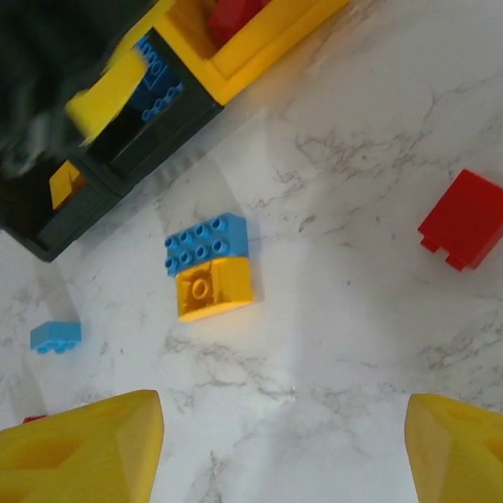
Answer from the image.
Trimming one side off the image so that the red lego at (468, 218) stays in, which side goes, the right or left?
left
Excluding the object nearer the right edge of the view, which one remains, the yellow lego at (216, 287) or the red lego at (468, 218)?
the yellow lego
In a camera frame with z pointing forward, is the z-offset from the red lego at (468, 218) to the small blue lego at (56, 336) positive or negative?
positive
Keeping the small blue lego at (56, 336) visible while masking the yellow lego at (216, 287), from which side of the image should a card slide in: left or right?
right
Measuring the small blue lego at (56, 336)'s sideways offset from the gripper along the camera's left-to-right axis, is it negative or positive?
negative
